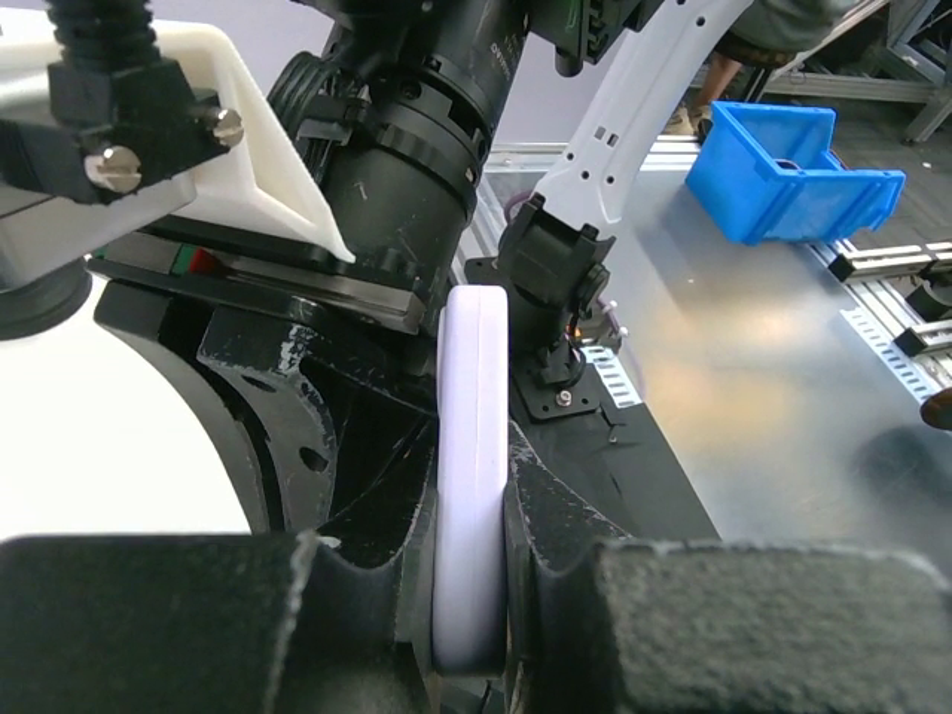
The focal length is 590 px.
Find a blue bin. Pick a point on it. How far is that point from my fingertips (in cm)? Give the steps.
Where the fingertips would meet: pixel (473, 433), depth ≈ 14.9 cm
Blue bin: pixel (805, 197), depth ≈ 69.6 cm
Forward = object depth - fingertip depth = 69.6 - 14.9 = 54.7 cm
Right of the fingertips ≈ 39.3 cm
Down from the fingertips ≈ -22.0 cm
Straight-line distance = sqrt(forward^2 + right^2 + down^2) = sqrt(54.7^2 + 39.3^2 + (-22.0)^2) = 70.9 cm
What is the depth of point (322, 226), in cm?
11.4
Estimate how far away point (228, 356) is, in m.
0.116
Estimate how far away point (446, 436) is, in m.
0.102
